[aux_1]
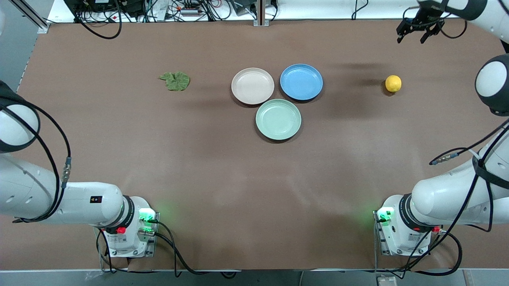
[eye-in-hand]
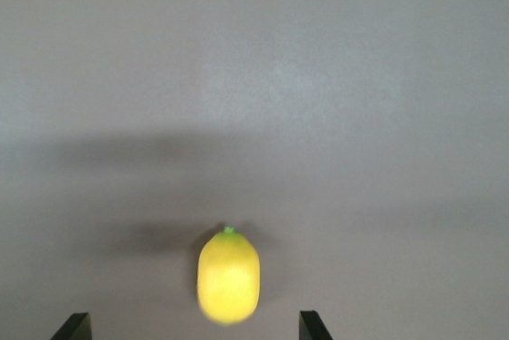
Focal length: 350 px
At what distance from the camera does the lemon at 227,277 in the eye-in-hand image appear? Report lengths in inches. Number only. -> 12.2
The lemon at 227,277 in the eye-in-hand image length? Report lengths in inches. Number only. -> 3.6
